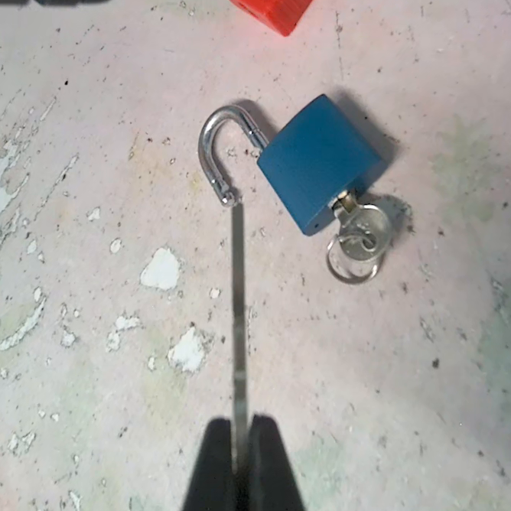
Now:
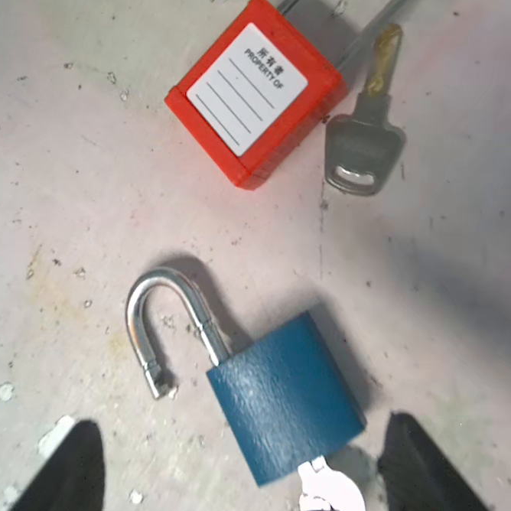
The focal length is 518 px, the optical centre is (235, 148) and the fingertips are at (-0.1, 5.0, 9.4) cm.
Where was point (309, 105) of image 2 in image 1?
out of view
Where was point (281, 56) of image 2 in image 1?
out of view
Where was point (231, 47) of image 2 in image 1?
out of view
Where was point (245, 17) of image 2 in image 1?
out of view
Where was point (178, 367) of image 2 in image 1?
[240, 183]
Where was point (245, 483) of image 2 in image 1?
[298, 251]
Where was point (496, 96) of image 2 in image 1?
out of view
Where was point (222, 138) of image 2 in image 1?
out of view
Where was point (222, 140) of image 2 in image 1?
out of view
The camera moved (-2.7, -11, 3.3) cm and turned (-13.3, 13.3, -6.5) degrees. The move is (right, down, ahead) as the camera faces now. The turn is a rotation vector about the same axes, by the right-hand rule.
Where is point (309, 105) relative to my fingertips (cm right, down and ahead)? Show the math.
Same point in image 1: out of view, so can't triangulate
Depth by eye: about 15.5 cm
Right of the camera = (x - centre x) * depth / focal length = (309 - 235) * 15.5 / 518 = 2.2 cm
Down from the camera = (y - centre y) * depth / focal length = (105 - 148) * 15.5 / 518 = -1.3 cm
Offset = (right, down, depth) - fingertips = (2.2, -1.3, 15.5) - (-0.1, 5.0, 9.4) = (2.3, -6.3, 6.1) cm
Would closing now pinch that exact spot? no
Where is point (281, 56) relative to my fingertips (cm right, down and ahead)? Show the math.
Same point in image 1: out of view, so can't triangulate
Depth by eye: about 15.9 cm
Right of the camera = (x - centre x) * depth / focal length = (281 - 235) * 15.9 / 518 = 1.4 cm
Down from the camera = (y - centre y) * depth / focal length = (56 - 148) * 15.9 / 518 = -2.8 cm
Offset = (right, down, depth) - fingertips = (1.4, -2.8, 15.9) - (-0.1, 5.0, 9.4) = (1.5, -7.8, 6.5) cm
Would closing now pinch that exact spot? no
